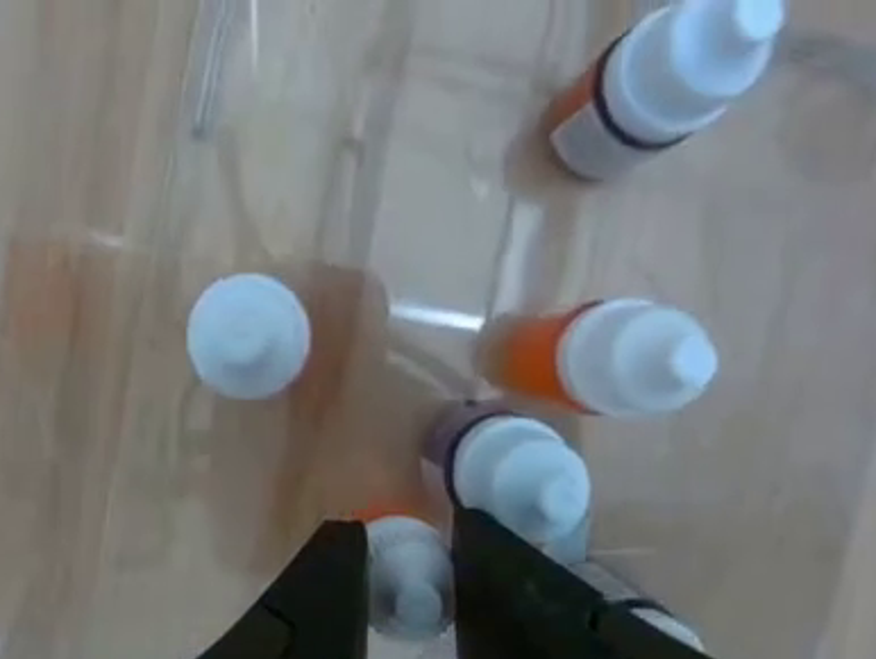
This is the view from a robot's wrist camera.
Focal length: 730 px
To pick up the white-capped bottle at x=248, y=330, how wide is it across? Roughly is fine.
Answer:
16mm.
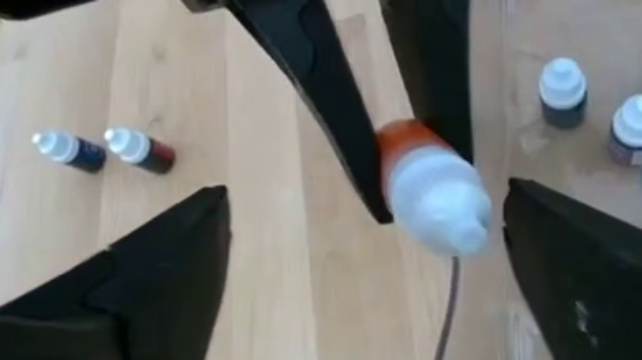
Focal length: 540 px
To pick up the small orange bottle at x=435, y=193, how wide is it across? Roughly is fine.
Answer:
19mm.
